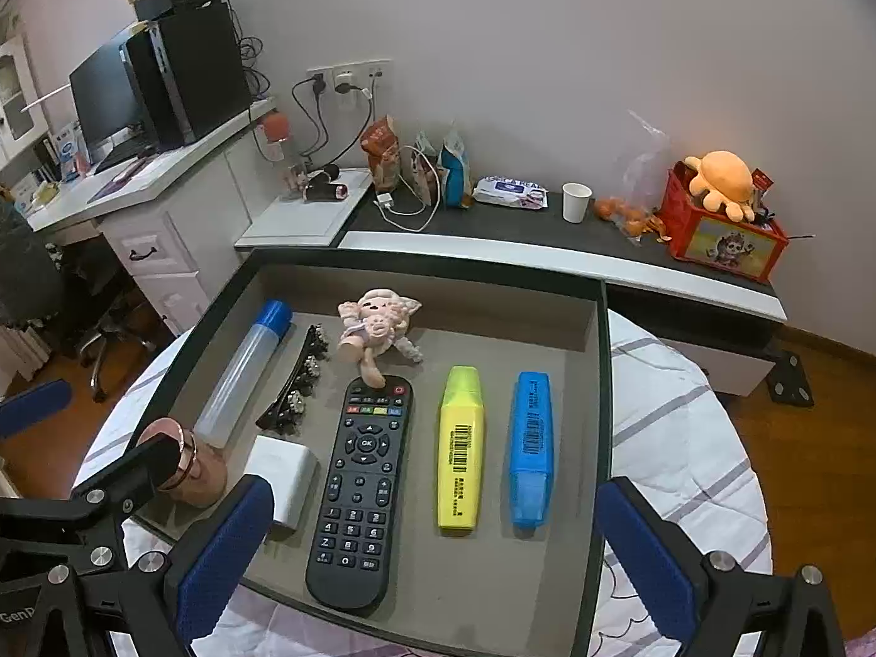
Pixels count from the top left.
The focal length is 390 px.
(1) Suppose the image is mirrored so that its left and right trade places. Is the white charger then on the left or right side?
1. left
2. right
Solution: 2. right
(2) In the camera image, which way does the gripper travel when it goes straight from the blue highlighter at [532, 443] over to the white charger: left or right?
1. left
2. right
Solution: 1. left
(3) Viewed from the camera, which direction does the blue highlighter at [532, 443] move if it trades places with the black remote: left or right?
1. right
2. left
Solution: 2. left
